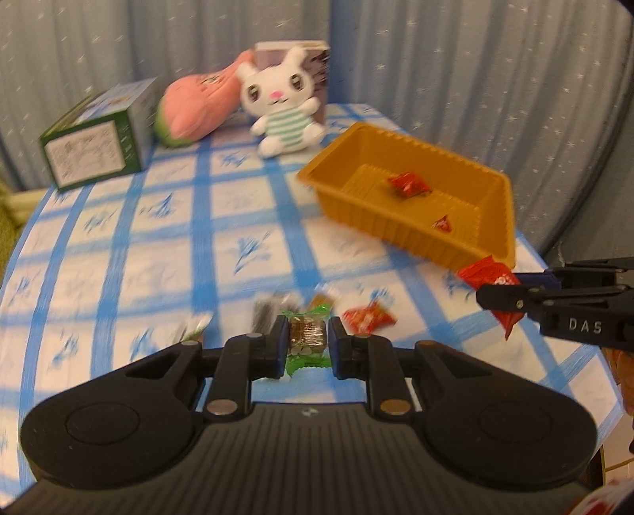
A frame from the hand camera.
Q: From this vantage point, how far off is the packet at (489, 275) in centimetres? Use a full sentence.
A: The depth at the packet at (489, 275) is 19.5 centimetres.
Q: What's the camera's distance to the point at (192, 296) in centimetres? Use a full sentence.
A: The point at (192, 296) lies at roughly 30.2 centimetres from the camera.
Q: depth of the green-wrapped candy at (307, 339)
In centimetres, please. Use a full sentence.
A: In this image, the depth of the green-wrapped candy at (307, 339) is roughly 14.2 centimetres.
